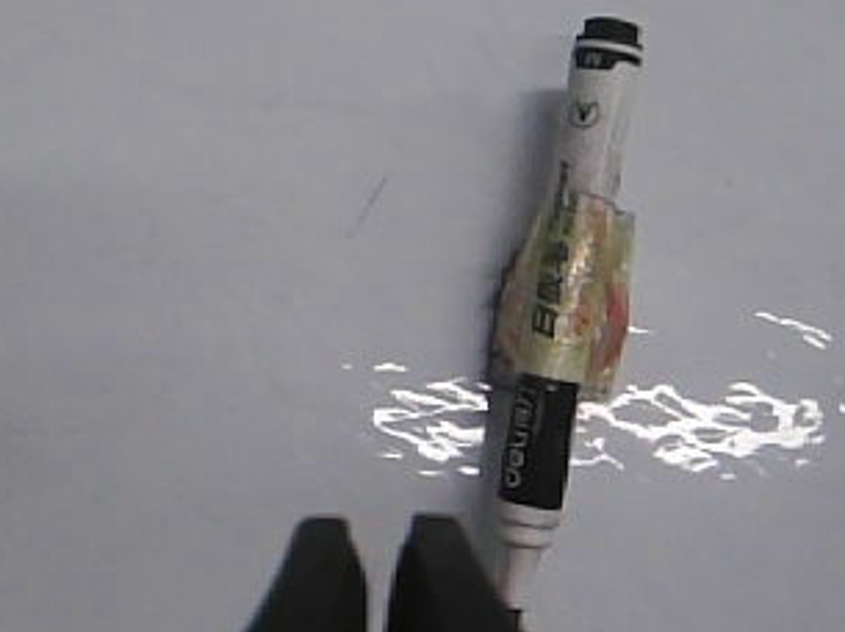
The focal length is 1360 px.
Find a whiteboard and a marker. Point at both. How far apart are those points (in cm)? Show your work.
Whiteboard: pixel (34, 26), depth ≈ 31.6 cm
Marker: pixel (563, 325), depth ≈ 29.3 cm
Gap in the image plane ≈ 13.7 cm
Depth gap = 31.6 - 29.3 = 2.3 cm
Distance = sqrt(gap in the image plane^2 + depth gap^2) = sqrt(13.7^2 + 2.3^2) = 13.9 cm
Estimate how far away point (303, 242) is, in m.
0.316
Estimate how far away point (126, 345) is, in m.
0.311
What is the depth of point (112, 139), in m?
0.315
